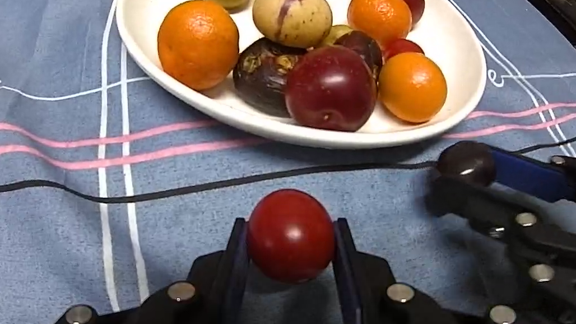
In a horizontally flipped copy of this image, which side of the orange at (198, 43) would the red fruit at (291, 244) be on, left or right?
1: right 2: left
2
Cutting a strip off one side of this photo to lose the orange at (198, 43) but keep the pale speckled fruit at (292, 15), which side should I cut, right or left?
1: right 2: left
2
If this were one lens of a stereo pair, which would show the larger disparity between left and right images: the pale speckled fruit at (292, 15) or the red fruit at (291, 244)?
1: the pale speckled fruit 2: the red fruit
2
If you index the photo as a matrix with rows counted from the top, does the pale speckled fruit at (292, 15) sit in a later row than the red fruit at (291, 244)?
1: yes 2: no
2
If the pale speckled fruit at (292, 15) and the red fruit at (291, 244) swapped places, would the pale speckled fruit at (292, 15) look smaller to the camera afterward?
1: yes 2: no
2
